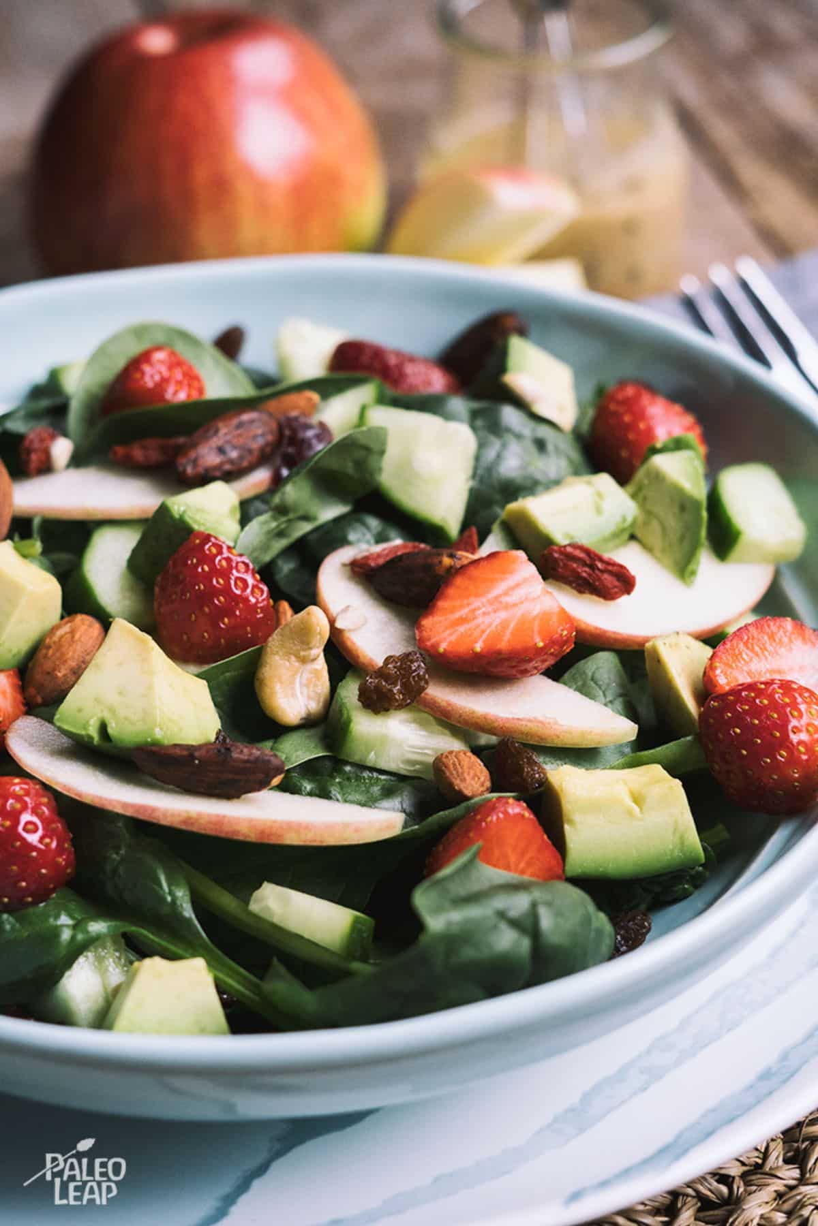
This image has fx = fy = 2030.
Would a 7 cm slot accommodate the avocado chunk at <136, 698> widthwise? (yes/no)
yes
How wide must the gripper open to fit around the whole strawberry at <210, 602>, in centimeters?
approx. 2.7 cm
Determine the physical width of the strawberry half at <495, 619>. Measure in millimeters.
approx. 25 mm
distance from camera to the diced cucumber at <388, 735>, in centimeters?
approx. 40.9 cm
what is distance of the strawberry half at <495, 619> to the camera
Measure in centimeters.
approx. 41.2 cm
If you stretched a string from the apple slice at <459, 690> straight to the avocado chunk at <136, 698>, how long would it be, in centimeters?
approx. 6.6 cm
